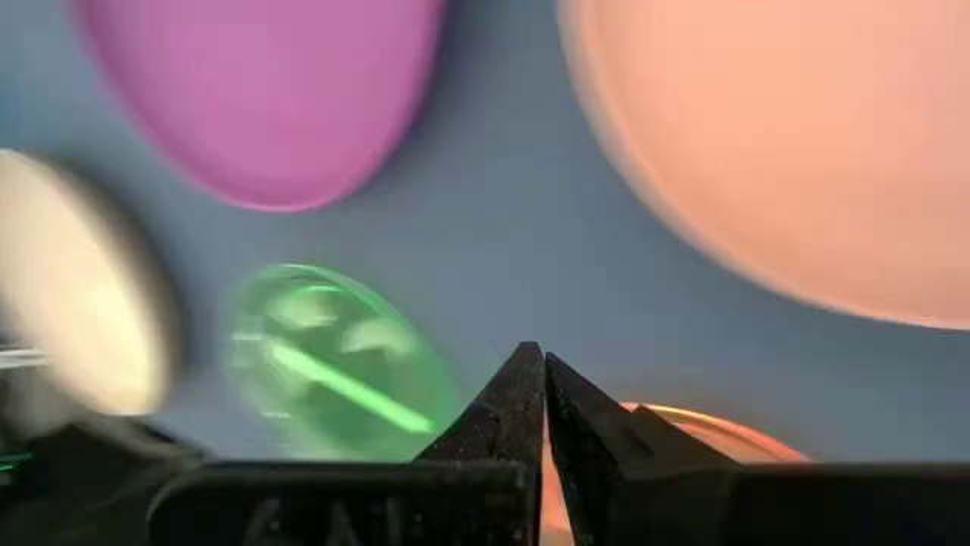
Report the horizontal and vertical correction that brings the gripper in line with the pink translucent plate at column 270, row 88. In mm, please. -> 105 mm left and 57 mm up should do it.
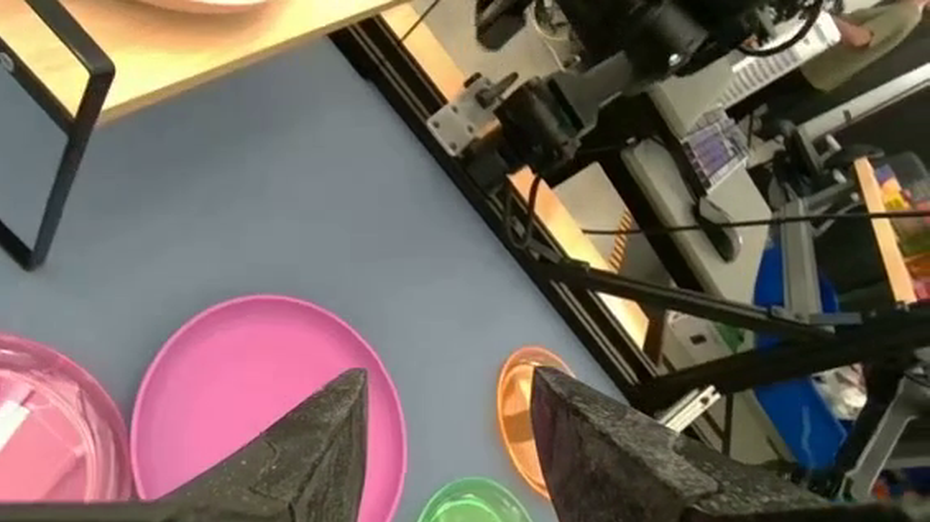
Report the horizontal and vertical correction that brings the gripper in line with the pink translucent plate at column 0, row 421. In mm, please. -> 225 mm left and 99 mm down should do it.
